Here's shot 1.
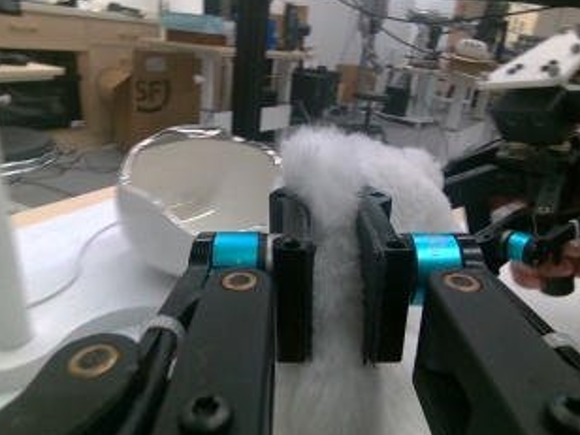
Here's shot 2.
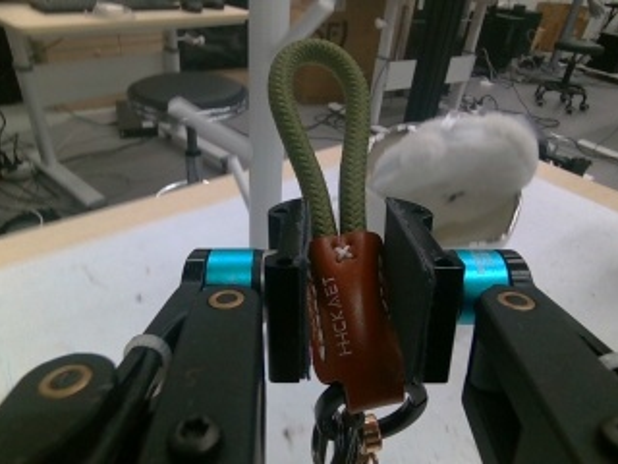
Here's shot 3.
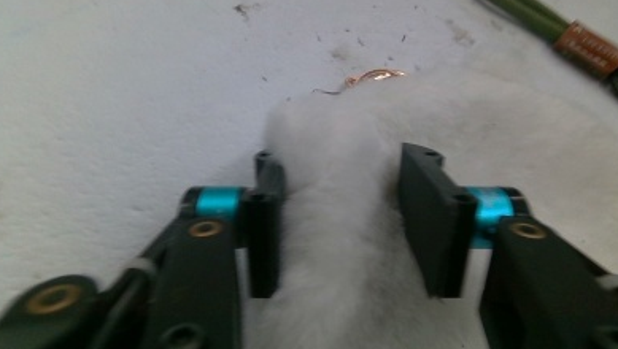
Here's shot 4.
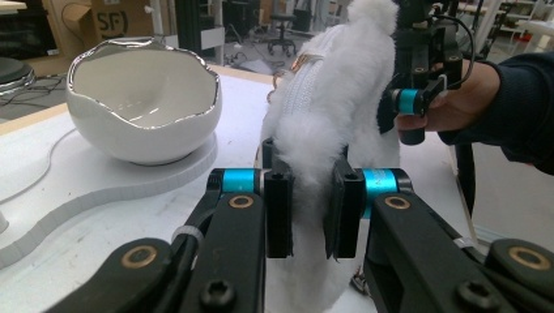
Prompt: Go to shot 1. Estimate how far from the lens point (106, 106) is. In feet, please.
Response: 8.5ft

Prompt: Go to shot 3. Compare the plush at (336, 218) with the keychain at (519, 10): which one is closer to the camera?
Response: The plush

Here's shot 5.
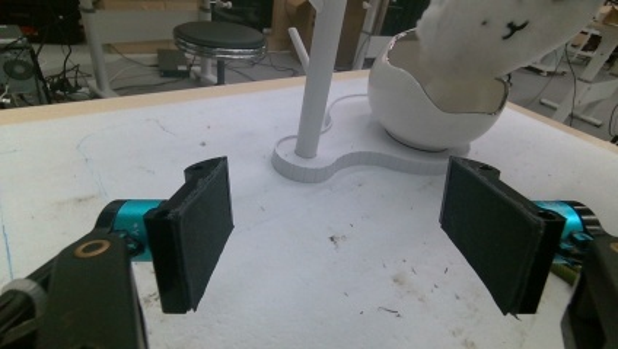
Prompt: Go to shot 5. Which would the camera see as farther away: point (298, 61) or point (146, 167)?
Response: Point (298, 61)

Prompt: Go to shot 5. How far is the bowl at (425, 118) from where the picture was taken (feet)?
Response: 0.9ft

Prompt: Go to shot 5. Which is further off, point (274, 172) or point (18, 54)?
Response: Point (18, 54)

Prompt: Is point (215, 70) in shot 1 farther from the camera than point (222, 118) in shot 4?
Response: Yep

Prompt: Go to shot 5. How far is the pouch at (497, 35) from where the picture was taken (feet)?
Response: 0.8ft

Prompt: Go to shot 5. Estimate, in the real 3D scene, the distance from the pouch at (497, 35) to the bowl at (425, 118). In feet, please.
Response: 0.3ft

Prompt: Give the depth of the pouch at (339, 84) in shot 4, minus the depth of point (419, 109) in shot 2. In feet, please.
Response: -4.4ft

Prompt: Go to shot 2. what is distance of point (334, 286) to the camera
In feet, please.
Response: 0.3ft

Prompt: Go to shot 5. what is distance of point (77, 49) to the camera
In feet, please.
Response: 6.7ft

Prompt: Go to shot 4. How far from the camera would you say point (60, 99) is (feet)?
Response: 6.0ft

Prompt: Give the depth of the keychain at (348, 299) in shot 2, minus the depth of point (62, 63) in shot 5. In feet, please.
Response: -5.7ft

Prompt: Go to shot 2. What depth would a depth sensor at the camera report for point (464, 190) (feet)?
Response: 1.0ft

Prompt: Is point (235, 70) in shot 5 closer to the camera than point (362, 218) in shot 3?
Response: Nope

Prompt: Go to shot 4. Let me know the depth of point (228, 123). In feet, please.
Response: 1.3ft

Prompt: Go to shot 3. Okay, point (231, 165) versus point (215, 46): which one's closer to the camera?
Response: Point (231, 165)

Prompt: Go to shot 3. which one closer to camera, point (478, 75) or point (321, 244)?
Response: Point (321, 244)

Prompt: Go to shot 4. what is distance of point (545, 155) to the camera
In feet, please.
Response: 0.9ft

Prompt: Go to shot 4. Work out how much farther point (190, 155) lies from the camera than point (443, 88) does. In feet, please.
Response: 0.4ft

